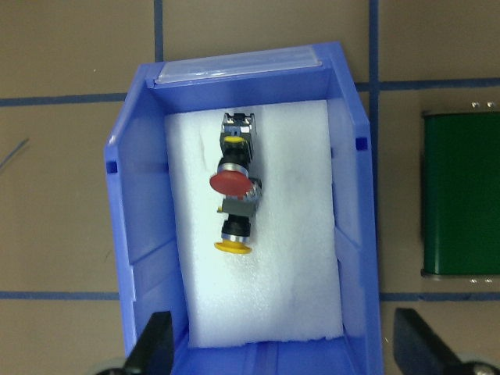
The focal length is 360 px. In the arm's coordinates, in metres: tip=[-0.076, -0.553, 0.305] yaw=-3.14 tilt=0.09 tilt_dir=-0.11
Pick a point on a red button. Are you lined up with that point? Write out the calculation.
Red button: at (232, 182)
Spot straight below the gripper: (284, 214)
Error right in the image: about -0.055 m
Error up in the image: about 0.042 m
Image right, in the arm's axes = (cos(yaw), sin(yaw)) = (cos(-3.14), sin(-3.14)) = (-1.000, -0.002)
Image up, in the arm's axes = (-sin(yaw), cos(yaw)) = (0.002, -1.000)
Move = error right * image right + error up * image up = -0.055 * (-1.000, -0.002) + 0.042 * (0.002, -1.000) = (0.055, -0.042) m
Target = tip + move = (-0.076, -0.553) + (0.055, -0.042) = (-0.021, -0.595) m
Distance to move = sqrt(0.055^2 + (-0.042)^2) = 0.069 m
Lined up (within 0.02 m)? 0.069 >= 0.02, so no
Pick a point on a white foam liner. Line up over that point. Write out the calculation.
White foam liner: at (289, 273)
Spot straight below the gripper: (284, 214)
Error right in the image: about 0.005 m
Error up in the image: about -0.073 m
Image right, in the arm's axes = (cos(yaw), sin(yaw)) = (cos(-3.14), sin(-3.14)) = (-1.000, -0.002)
Image up, in the arm's axes = (-sin(yaw), cos(yaw)) = (0.002, -1.000)
Move = error right * image right + error up * image up = 0.005 * (-1.000, -0.002) + (-0.073) * (0.002, -1.000) = (-0.005, 0.073) m
Target = tip + move = (-0.076, -0.553) + (-0.005, 0.073) = (-0.081, -0.480) m
Distance to move = sqrt((-0.005)^2 + 0.073^2) = 0.073 m
Lined up to begin with (within 0.02 m)? 0.073 >= 0.02, so no
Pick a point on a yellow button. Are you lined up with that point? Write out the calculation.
Yellow button: at (233, 247)
Spot straight below the gripper: (284, 214)
Error right in the image: about -0.057 m
Error up in the image: about -0.033 m
Image right, in the arm's axes = (cos(yaw), sin(yaw)) = (cos(-3.14), sin(-3.14)) = (-1.000, -0.002)
Image up, in the arm's axes = (-sin(yaw), cos(yaw)) = (0.002, -1.000)
Move = error right * image right + error up * image up = -0.057 * (-1.000, -0.002) + (-0.033) * (0.002, -1.000) = (0.057, 0.033) m
Target = tip + move = (-0.076, -0.553) + (0.057, 0.033) = (-0.019, -0.520) m
Distance to move = sqrt(0.057^2 + 0.033^2) = 0.066 m
Lined up (within 0.02 m)? 0.066 >= 0.02, so no
